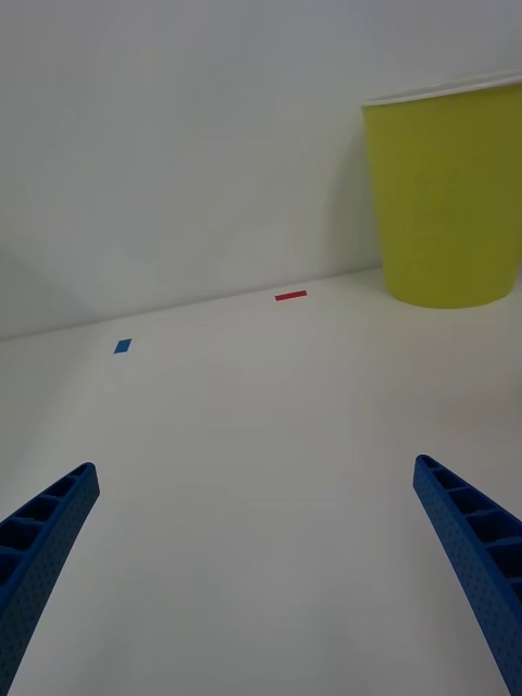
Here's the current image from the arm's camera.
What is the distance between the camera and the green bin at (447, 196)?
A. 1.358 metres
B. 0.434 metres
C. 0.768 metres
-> B
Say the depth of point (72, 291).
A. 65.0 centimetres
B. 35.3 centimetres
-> A
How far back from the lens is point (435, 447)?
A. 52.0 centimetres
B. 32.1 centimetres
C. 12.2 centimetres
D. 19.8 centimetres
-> B
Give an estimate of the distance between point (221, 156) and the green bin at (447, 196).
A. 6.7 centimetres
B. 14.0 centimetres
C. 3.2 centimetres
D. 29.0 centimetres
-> D
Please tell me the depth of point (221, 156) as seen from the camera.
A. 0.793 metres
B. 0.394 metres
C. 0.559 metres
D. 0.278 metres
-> C
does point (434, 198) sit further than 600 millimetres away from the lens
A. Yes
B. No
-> B
